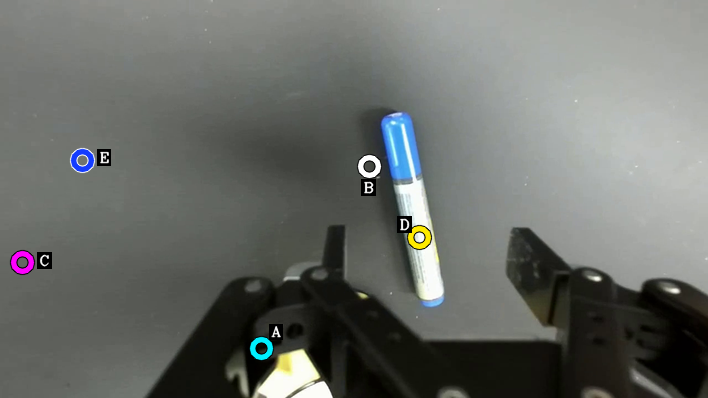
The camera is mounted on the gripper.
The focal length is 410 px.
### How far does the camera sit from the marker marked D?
Roughly 25.6 centimetres.

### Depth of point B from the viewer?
Roughly 24.9 centimetres.

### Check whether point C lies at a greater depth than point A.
Yes.

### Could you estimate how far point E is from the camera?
Roughly 22.7 centimetres.

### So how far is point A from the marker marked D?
Roughly 15.9 centimetres.

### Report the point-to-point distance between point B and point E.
Roughly 16.2 centimetres.

